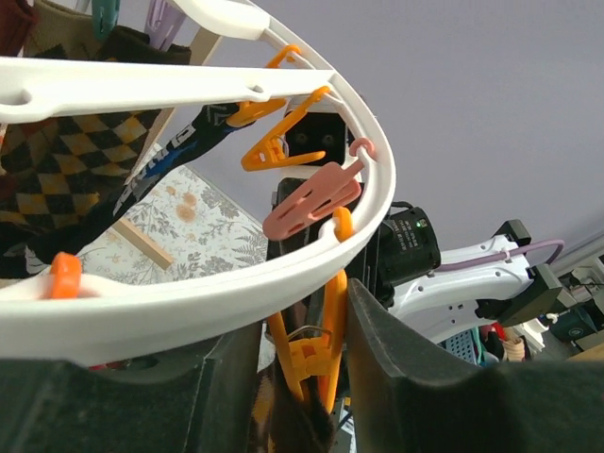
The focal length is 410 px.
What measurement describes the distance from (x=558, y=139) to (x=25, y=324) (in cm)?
82.5

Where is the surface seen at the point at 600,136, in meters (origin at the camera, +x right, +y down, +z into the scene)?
(0.517, -0.156, 0.686)

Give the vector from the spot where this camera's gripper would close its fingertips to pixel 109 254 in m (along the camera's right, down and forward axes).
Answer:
(-0.292, 0.022, 0.469)

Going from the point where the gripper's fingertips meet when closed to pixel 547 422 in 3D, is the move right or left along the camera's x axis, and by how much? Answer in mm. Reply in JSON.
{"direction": "right", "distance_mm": 18}

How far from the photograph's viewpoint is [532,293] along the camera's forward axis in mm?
445

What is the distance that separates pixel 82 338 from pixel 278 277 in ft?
0.147

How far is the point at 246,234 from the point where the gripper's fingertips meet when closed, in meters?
0.705

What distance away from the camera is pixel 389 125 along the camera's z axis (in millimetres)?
758

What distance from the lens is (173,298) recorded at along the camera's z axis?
0.083m

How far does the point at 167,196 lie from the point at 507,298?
59.1 cm

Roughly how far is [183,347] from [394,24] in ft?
2.295

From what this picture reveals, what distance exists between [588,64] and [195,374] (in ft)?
2.580

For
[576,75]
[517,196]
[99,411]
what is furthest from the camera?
[517,196]

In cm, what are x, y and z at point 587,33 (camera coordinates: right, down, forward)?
(43.5, -29.4, 60.6)

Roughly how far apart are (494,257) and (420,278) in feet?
0.306

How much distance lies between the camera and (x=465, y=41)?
649 mm

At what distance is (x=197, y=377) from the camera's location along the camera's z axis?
0.213 ft

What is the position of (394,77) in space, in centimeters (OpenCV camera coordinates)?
(16.3, -26.0, 70.8)

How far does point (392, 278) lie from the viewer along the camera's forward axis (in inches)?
13.28

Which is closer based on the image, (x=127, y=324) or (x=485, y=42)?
(x=127, y=324)

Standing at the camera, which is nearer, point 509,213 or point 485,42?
point 485,42

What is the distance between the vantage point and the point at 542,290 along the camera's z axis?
0.434 meters

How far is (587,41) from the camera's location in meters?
0.611

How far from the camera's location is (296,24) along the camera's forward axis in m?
0.696

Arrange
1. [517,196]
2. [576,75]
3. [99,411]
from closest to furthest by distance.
1. [99,411]
2. [576,75]
3. [517,196]

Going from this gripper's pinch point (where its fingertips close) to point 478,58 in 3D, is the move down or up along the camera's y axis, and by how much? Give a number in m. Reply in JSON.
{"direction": "up", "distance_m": 0.297}

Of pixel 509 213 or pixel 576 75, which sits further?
pixel 509 213
